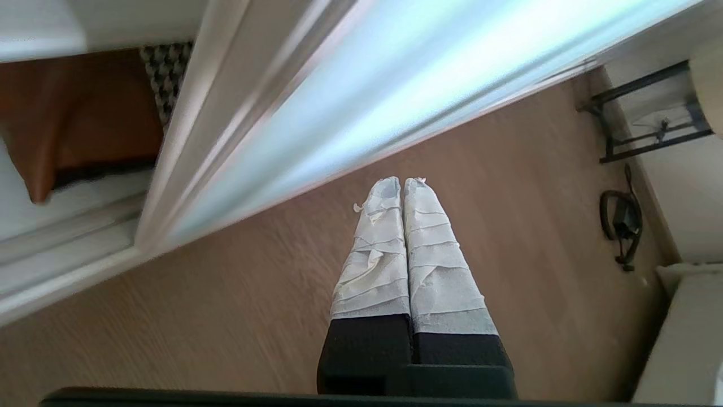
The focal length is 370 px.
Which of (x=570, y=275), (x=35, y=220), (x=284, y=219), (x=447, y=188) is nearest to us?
(x=35, y=220)

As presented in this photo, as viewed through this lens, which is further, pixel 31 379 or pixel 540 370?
pixel 540 370

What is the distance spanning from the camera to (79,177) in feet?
1.844

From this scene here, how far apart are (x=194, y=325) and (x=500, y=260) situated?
0.979 m

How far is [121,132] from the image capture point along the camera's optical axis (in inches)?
21.22

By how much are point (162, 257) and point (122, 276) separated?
0.070 metres

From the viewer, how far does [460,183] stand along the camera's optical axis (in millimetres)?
1220

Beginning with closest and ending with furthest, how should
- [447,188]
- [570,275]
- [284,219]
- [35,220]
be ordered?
[35,220] < [284,219] < [447,188] < [570,275]

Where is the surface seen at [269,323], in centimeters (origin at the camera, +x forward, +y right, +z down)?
(76.4, -19.1, 23.4)

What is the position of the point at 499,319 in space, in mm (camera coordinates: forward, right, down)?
(1186, 443, 353)

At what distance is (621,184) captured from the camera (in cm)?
199.2

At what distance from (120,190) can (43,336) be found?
247 mm

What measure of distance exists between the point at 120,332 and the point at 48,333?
0.306 ft

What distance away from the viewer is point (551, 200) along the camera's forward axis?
5.027 ft

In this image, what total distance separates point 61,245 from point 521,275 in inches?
51.19

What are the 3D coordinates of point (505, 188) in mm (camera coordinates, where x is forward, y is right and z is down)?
(1372, 536, -79)

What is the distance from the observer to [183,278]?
2.280 ft

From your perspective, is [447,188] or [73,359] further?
[447,188]

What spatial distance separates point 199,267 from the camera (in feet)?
2.351

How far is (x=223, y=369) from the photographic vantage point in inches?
27.38

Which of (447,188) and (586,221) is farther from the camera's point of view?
(586,221)

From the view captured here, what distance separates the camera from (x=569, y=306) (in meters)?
1.508

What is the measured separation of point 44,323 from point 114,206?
0.204m
